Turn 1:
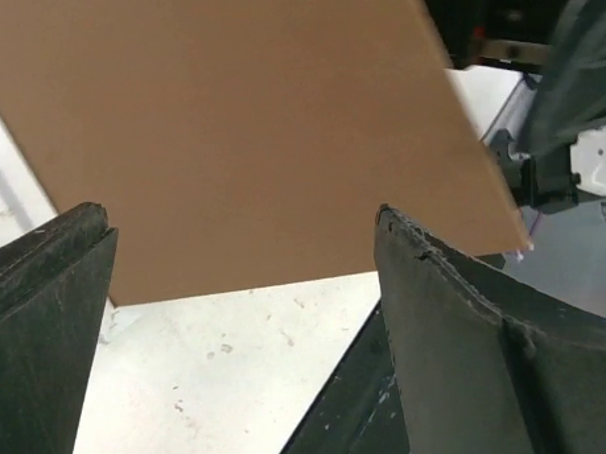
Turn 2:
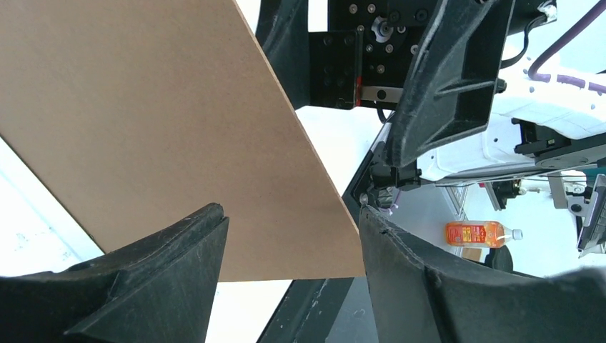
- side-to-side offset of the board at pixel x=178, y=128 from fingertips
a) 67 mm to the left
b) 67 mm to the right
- a) 67 mm to the left
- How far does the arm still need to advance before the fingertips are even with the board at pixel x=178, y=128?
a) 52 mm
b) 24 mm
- a) 52 mm
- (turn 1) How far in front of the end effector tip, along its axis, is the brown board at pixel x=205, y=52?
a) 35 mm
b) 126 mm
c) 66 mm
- b) 126 mm
